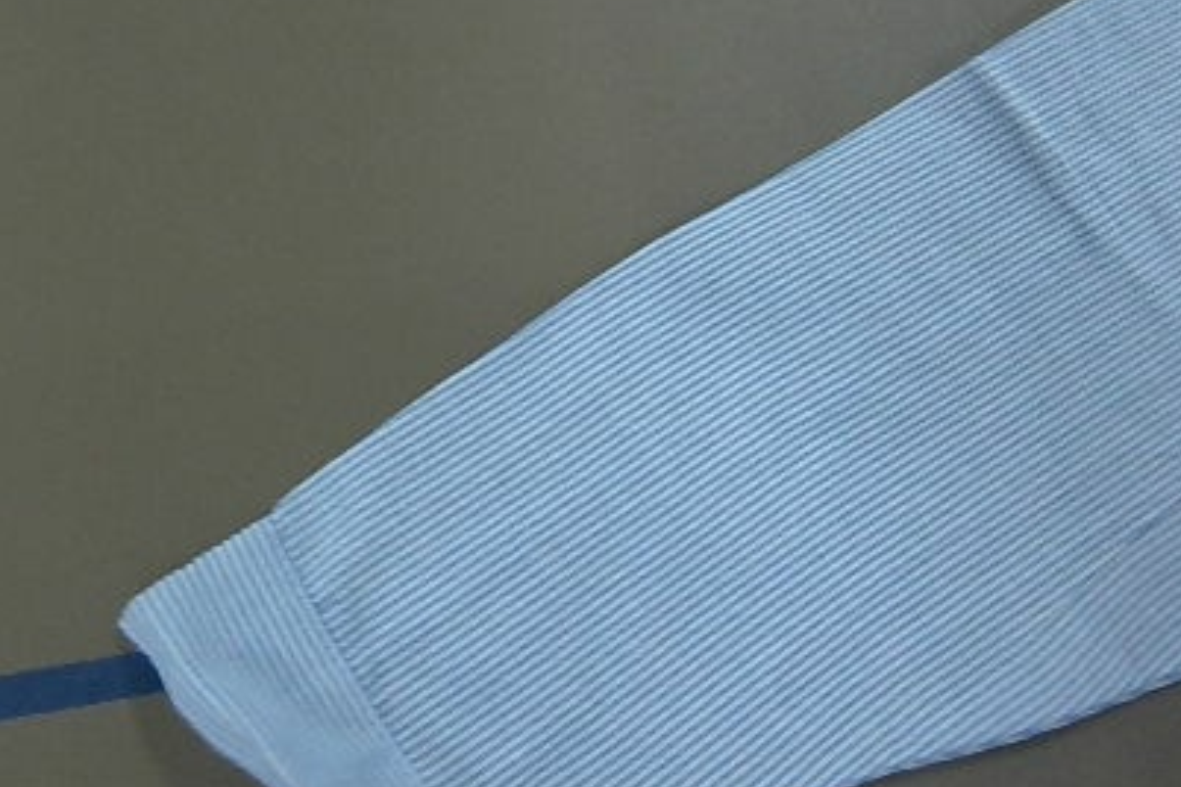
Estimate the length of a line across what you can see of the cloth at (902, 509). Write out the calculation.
Real size: about 15.2 cm
Edges: (743, 195), (1018, 737)
Size in the image = sqrt((1018 - 743)^2 + (737 - 195)^2) = 608 px
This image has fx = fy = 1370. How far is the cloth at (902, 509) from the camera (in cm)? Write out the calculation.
Distance from the camera = focal length * real size / size in the image = 1370 * 15.2 / 608 = 34.2 cm
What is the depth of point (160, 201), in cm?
35.5
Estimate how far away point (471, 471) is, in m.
0.340
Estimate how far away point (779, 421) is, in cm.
35.5
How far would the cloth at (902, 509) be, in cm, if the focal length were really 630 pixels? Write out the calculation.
Distance from the camera = focal length * real size / size in the image = 630 * 15.2 / 608 = 15.8 cm
